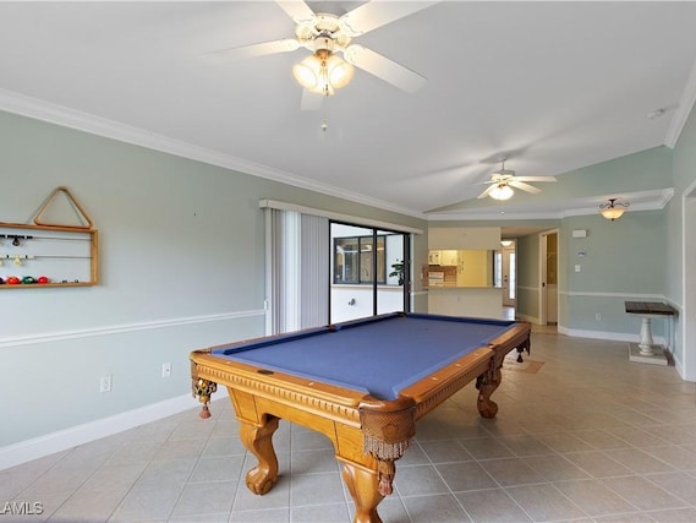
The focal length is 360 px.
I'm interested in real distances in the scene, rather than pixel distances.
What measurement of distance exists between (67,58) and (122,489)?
2446 millimetres

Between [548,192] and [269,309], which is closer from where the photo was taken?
[269,309]

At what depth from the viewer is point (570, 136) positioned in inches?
159

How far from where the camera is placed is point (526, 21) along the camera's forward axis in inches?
84.2

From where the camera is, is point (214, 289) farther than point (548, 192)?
No

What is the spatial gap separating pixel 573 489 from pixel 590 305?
529 centimetres

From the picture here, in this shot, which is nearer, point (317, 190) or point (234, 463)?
point (234, 463)

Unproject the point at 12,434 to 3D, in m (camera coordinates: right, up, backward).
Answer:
(-2.13, -1.09, -2.33)

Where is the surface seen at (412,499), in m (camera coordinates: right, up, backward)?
(0.36, -1.30, -1.99)

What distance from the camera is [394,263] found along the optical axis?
22.2ft

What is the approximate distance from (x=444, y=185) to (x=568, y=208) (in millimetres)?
2761

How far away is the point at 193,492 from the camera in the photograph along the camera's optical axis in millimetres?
2042

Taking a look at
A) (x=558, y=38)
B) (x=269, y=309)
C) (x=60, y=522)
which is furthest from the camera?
(x=269, y=309)

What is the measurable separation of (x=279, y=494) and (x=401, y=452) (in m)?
1.11

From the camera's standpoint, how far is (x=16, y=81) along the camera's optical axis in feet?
7.17

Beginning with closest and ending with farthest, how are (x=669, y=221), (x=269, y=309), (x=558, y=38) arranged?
(x=558, y=38), (x=269, y=309), (x=669, y=221)

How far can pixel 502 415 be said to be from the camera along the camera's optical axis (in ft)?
10.1

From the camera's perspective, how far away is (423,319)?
3.60 metres

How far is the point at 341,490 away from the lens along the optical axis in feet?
6.81

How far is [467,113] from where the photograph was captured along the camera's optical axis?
3201mm

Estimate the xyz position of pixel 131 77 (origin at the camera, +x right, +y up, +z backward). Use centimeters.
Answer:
(-135, 114, -227)

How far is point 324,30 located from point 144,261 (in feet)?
7.46

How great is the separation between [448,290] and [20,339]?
20.7 ft
